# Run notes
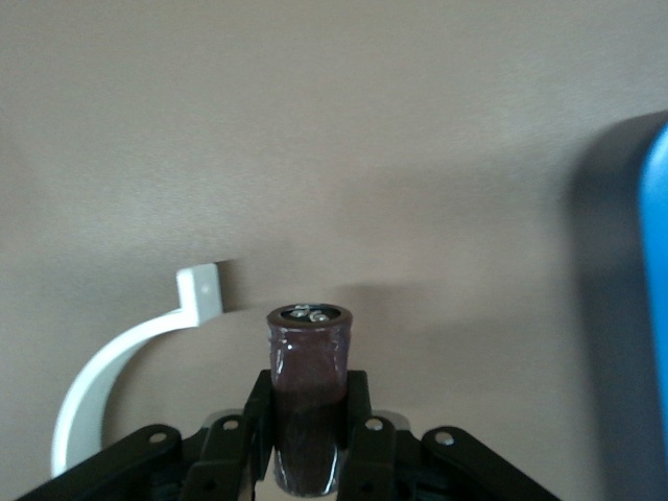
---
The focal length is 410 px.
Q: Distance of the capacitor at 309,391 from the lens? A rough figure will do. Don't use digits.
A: Five inches.
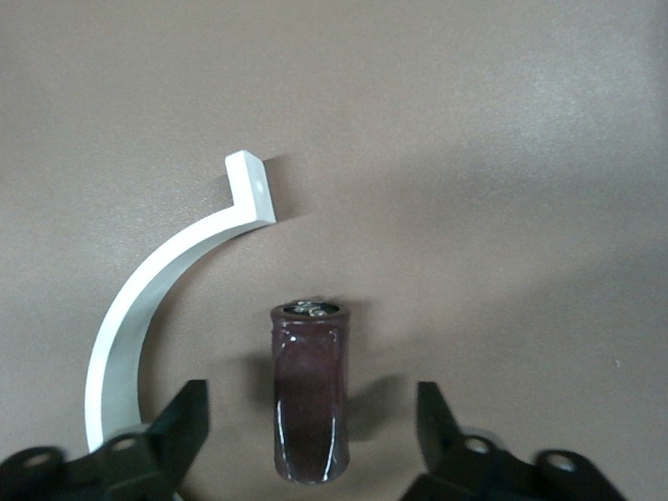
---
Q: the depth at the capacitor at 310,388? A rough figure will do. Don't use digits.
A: Six inches.
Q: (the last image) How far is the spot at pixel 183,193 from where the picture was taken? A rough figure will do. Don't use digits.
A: Six inches.
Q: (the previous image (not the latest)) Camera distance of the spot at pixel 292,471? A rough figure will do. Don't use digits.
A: Five inches.
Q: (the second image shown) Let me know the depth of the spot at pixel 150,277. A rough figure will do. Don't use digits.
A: Six inches.
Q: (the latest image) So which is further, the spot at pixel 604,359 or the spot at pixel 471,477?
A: The spot at pixel 604,359.
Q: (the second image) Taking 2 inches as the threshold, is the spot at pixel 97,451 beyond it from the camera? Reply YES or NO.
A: YES.
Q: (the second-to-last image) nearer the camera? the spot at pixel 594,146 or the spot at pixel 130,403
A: The spot at pixel 594,146.
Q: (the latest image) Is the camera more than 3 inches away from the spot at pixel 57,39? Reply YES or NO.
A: YES.
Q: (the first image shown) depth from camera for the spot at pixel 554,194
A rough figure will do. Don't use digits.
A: Seven inches.
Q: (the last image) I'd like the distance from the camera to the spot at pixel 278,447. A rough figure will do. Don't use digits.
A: Six inches.
